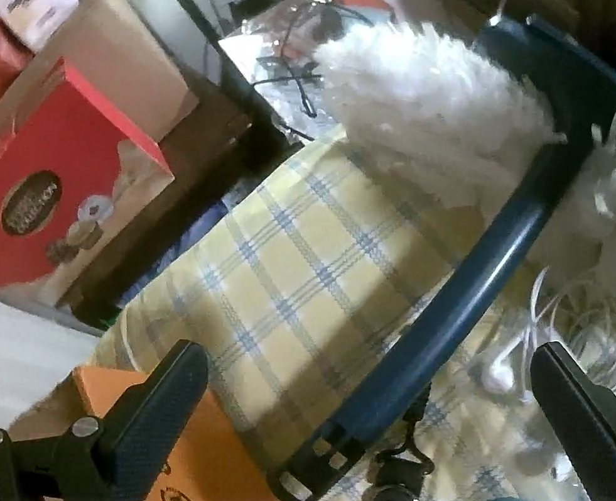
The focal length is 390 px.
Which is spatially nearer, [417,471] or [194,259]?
[417,471]

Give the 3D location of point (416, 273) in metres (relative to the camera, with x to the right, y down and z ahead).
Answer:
(0.052, 0.011, 0.181)

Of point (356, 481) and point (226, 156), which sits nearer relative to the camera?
point (356, 481)

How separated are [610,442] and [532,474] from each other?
0.106 meters

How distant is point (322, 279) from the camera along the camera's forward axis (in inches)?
7.74

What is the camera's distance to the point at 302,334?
190 millimetres

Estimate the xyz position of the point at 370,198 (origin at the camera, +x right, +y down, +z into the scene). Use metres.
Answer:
(0.033, -0.027, 0.204)

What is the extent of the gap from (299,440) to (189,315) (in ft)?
0.305

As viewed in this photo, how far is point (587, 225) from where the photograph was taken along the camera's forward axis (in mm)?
140

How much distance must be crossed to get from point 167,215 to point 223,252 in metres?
0.315

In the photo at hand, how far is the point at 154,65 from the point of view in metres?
0.449

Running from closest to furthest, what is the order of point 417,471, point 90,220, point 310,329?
1. point 417,471
2. point 310,329
3. point 90,220

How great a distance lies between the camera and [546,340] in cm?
14.8

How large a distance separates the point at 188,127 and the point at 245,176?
0.115m

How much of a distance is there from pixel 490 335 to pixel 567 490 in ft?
0.283

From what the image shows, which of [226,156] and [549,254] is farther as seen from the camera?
[226,156]

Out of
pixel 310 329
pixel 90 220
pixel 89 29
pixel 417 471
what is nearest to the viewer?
pixel 417 471

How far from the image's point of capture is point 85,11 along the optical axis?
338 millimetres

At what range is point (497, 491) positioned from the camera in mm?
135

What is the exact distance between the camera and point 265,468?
0.174m

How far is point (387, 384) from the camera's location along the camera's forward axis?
133 mm

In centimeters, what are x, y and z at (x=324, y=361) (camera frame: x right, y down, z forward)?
(0.7, 5.3, 18.2)

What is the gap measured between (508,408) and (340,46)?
0.195 meters
